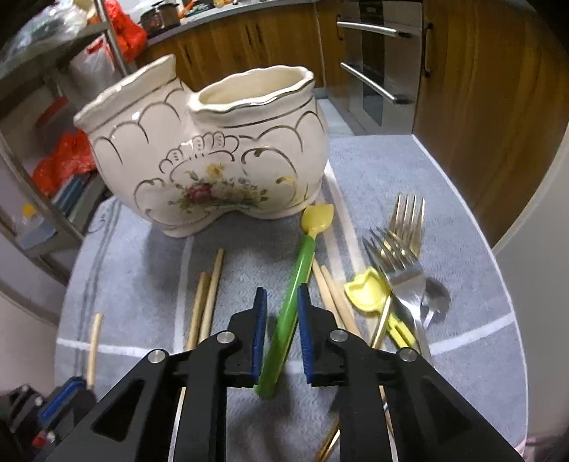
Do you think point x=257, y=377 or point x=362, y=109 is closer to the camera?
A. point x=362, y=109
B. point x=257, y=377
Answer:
B
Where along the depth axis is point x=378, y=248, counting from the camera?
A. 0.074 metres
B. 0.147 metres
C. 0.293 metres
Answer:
B
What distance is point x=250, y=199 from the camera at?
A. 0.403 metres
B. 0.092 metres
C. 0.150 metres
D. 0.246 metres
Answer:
C
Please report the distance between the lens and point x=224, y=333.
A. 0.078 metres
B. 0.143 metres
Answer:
A
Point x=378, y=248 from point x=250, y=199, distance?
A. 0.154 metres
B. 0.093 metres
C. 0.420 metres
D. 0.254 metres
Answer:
B
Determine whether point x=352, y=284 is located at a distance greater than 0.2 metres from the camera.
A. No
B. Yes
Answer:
A
